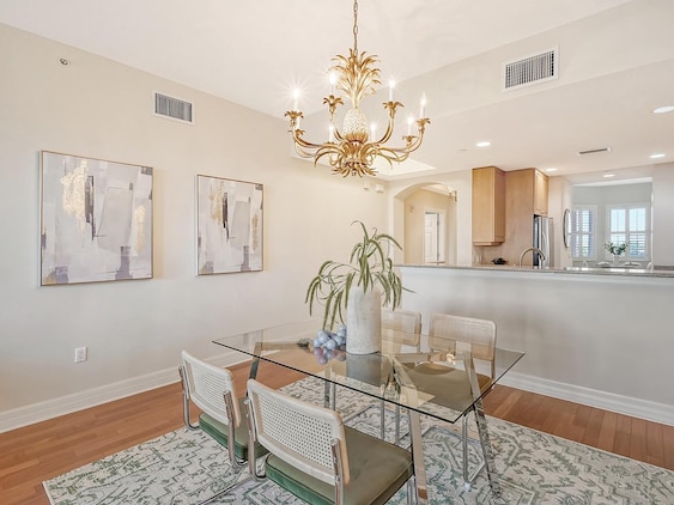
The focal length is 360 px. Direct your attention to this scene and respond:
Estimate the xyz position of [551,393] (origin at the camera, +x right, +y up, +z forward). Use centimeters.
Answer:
(187, -122, 307)

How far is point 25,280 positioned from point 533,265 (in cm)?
612

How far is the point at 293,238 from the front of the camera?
4.70 m

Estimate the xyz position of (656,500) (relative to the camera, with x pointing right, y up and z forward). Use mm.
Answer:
(1643, -1276, 1794)

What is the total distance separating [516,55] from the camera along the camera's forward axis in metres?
2.68

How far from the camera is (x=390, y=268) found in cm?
193

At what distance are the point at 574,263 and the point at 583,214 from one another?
4.93ft

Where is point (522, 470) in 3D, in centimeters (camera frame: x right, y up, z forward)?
(108, -127, 206)

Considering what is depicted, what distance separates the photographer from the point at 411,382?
1663mm

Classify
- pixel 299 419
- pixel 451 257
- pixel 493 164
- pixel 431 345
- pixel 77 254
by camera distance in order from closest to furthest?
pixel 299 419 < pixel 431 345 < pixel 77 254 < pixel 493 164 < pixel 451 257

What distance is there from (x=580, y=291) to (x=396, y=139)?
2316 mm

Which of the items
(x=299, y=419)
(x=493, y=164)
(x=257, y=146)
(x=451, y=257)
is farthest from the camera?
(x=451, y=257)

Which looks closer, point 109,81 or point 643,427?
point 643,427

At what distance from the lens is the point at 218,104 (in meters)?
3.83

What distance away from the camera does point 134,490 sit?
1.99m

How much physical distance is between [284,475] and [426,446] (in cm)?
130

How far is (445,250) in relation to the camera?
8357 mm

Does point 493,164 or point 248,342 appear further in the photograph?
point 493,164

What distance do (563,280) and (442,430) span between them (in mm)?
1649

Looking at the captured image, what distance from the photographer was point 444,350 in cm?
215

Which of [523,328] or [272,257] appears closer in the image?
[523,328]

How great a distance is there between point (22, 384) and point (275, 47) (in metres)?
3.19

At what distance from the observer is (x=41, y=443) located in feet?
8.19
